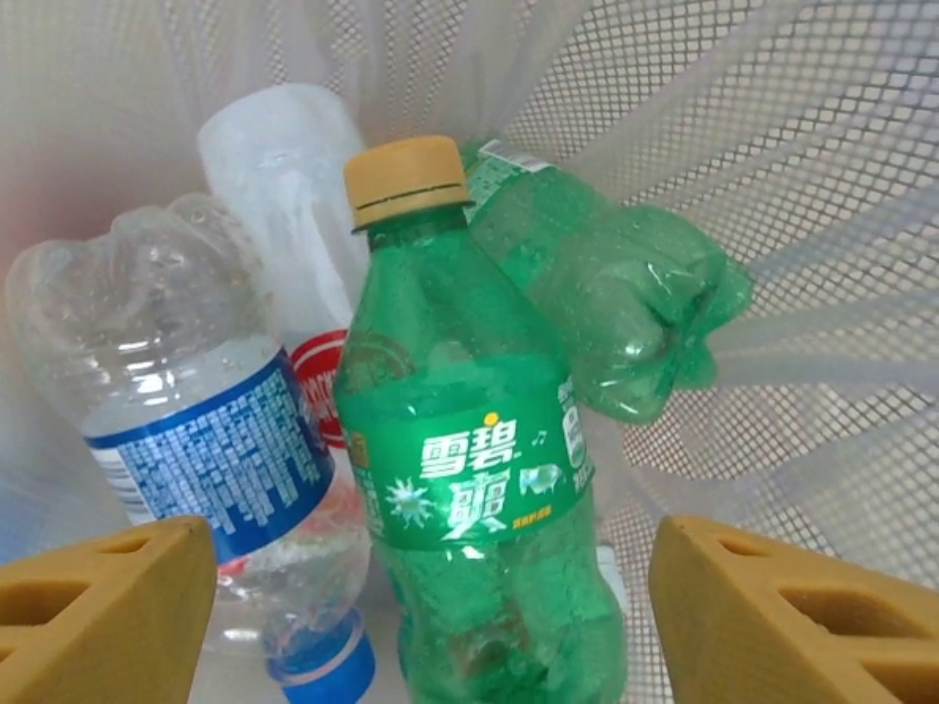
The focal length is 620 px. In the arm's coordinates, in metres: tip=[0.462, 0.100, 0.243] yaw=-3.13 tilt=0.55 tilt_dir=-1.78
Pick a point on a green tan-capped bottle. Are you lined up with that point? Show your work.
Green tan-capped bottle: pixel (465, 516)
Spot straight below the gripper: (408, 486)
Gap right in the picture ≈ 0.012 m
Gap up in the picture ≈ -0.007 m
Picture right, in the arm's axes = (cos(yaw), sin(yaw)) = (cos(-3.13), sin(-3.13)) = (-1.000, -0.012)
Picture up, in the arm's axes = (-sin(yaw), cos(yaw)) = (0.012, -1.000)
Move = gap right * picture right + gap up * picture up = 0.012 * (-1.000, -0.012) + (-0.007) * (0.012, -1.000) = (-0.012, 0.007) m
Target = tip + move = (0.462, 0.100) + (-0.012, 0.007) = (0.450, 0.107) m
Length of the move = sqrt((-0.012)^2 + 0.007^2) = 0.014 m
Lined up (within 0.02 m)? 0.014 < 0.02, so yes
